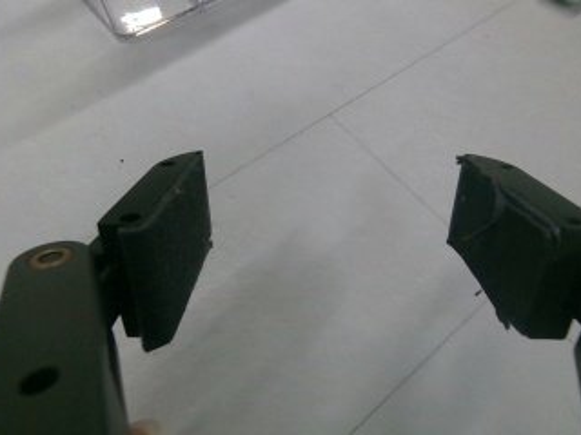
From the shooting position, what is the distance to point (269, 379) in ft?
0.385

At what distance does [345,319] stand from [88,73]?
15.3 cm

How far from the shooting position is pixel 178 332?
0.124 meters

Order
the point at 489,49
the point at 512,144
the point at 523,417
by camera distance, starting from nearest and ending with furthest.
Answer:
the point at 523,417 < the point at 512,144 < the point at 489,49

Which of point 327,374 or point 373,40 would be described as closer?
point 327,374

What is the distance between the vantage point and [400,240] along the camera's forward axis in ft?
0.454

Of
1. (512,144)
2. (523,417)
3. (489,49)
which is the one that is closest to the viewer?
(523,417)

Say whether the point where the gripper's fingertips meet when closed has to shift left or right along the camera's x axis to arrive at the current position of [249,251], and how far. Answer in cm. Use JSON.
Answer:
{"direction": "left", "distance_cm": 2.3}

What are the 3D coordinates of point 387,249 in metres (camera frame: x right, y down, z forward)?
(0.034, 0.011, 0.137)

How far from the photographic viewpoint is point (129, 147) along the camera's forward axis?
15.8cm

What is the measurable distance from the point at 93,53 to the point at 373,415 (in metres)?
0.189

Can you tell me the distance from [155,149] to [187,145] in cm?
1.3

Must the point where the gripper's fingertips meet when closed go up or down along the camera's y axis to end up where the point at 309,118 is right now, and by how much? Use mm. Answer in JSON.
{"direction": "up", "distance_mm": 37}

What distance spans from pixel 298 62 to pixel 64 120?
0.102 m

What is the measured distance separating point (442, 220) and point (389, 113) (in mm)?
53

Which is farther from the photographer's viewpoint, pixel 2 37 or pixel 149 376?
pixel 2 37

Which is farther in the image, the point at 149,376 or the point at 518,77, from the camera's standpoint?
the point at 518,77

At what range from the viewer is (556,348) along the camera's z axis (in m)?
0.121

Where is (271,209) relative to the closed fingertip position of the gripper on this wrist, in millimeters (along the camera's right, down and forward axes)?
(-16, 2, 37)

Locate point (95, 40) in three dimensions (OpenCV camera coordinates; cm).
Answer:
(-9.1, -8.3, 18.7)

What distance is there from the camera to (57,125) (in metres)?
0.162

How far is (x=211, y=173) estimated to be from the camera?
152mm

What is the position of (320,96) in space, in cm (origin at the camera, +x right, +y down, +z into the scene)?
(1.3, -5.2, 17.0)

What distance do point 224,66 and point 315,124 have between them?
0.053 meters

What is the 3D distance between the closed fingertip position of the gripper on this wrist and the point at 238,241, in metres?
0.043

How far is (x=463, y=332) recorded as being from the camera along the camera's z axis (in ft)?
0.405

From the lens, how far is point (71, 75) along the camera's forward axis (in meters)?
0.176
